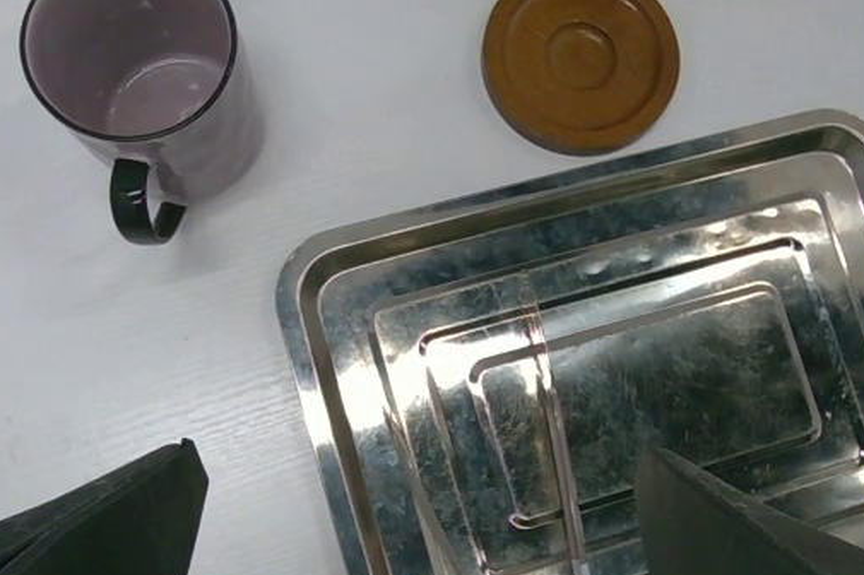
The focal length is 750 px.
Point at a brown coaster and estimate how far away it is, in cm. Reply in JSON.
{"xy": [582, 55], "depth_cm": 40.6}
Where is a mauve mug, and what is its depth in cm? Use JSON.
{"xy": [134, 64], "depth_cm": 37.1}
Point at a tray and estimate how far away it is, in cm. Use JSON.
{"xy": [719, 260], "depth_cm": 40.3}
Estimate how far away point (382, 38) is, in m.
0.406
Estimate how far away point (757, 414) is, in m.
0.395
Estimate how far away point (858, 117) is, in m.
0.412
